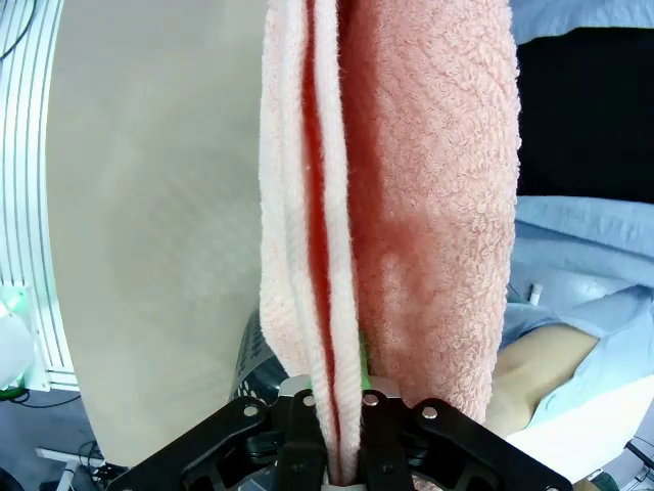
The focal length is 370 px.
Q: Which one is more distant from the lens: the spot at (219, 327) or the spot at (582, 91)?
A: the spot at (219, 327)
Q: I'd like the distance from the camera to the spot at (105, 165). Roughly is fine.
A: 42 cm
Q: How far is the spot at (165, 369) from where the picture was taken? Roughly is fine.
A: 50 cm
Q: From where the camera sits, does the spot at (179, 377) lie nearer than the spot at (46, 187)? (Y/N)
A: N
